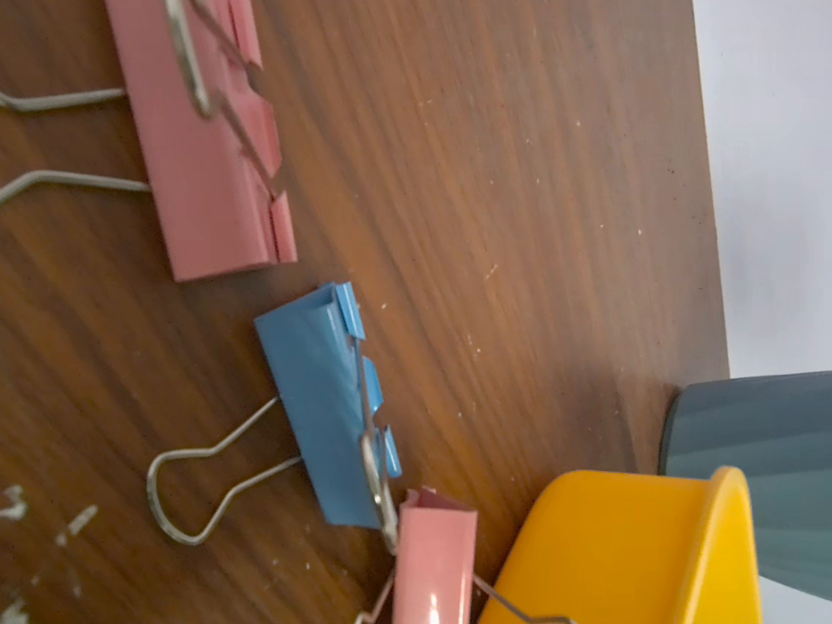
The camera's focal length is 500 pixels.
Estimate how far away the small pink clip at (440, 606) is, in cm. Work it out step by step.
Actual size ≈ 2.0 cm
Edges: (393, 603), (470, 609)
Size in pixels = √((470 − 393)² + (609 − 603)²) = 77 px
Depth = focal length × actual size ÷ size in pixels = 500 × 2.0 ÷ 77 = 13.0 cm
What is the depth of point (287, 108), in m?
0.116
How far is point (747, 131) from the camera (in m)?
0.387
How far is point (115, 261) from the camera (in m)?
0.091
